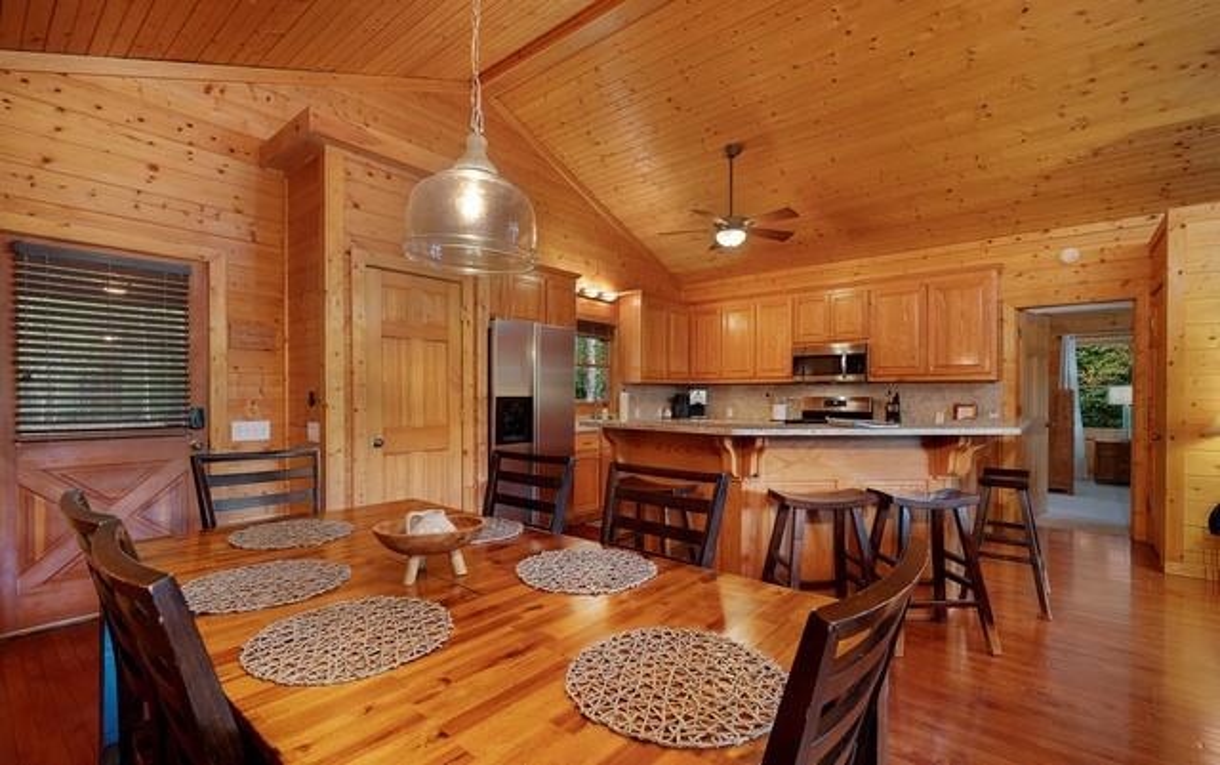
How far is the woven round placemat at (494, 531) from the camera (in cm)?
188.4
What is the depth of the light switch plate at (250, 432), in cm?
352.3
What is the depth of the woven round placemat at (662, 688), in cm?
88.9
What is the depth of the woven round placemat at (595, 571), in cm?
146.9
